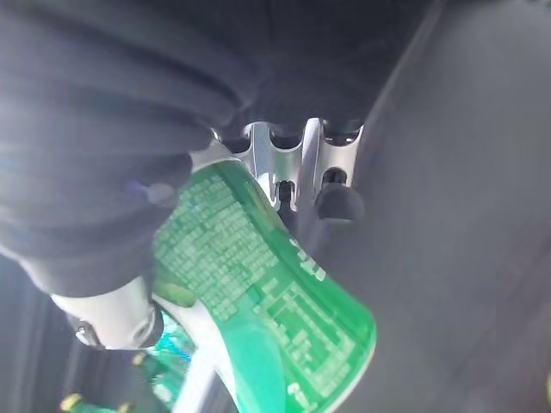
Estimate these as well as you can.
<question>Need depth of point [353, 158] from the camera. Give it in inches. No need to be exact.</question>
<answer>approximately 5 inches</answer>
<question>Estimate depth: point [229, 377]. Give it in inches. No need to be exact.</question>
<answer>approximately 4 inches</answer>
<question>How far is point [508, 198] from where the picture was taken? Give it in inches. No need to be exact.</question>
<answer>approximately 11 inches</answer>
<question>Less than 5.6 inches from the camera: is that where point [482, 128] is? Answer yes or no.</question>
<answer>no</answer>
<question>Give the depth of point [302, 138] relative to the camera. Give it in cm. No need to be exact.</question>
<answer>approximately 14 centimeters</answer>
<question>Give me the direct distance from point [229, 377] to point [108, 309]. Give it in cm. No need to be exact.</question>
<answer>approximately 5 centimeters</answer>
